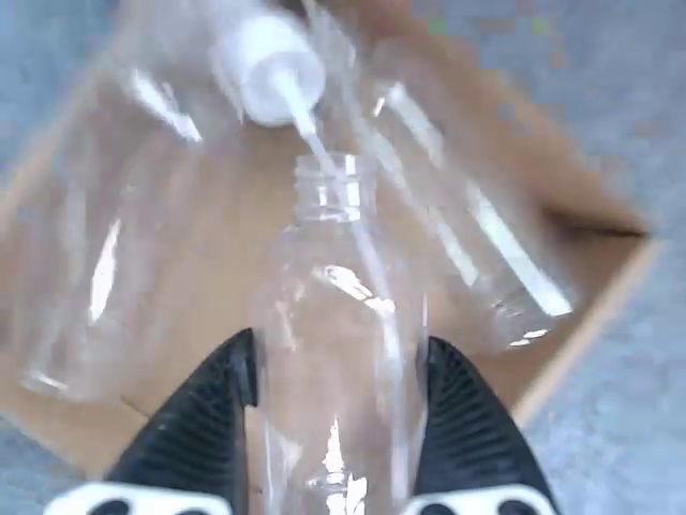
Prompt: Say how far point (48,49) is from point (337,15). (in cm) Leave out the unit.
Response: 9.6

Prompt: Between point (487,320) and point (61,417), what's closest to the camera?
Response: point (61,417)

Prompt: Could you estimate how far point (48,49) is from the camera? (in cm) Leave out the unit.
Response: 16.0

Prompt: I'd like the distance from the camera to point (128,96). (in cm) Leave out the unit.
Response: 16.5

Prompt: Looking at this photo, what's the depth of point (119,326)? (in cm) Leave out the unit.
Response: 17.3

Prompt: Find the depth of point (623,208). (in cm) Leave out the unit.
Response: 14.2

